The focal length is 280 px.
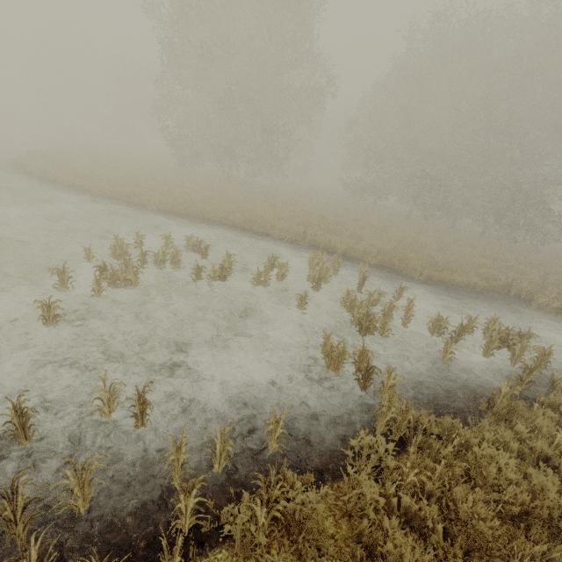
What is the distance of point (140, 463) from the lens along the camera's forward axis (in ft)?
11.6

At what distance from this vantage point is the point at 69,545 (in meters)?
2.71

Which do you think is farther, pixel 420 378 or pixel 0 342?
pixel 420 378

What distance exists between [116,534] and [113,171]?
21.2 m

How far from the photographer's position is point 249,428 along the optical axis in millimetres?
4281

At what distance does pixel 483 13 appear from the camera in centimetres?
1997

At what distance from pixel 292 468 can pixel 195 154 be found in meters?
25.7

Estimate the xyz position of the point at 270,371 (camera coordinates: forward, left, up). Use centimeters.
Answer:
(559, 22, -179)

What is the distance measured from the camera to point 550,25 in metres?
17.8

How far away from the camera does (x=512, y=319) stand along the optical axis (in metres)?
10.5

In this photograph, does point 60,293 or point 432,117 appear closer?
point 60,293

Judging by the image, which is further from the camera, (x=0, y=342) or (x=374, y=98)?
(x=374, y=98)

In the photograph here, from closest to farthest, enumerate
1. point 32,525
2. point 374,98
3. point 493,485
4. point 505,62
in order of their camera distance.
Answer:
point 32,525 → point 493,485 → point 505,62 → point 374,98

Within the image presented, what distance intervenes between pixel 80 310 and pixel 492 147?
94.9 ft

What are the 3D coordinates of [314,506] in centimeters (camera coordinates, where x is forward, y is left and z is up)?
(290, -35, -233)

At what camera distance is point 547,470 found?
415 centimetres

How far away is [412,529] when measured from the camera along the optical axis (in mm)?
3373

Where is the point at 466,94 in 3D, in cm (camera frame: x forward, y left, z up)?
(2167, -1432, 1439)

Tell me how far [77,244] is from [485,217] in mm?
26696

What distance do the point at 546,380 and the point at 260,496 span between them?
800 cm

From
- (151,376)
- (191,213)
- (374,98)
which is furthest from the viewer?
(374,98)

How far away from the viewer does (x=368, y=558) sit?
303 cm
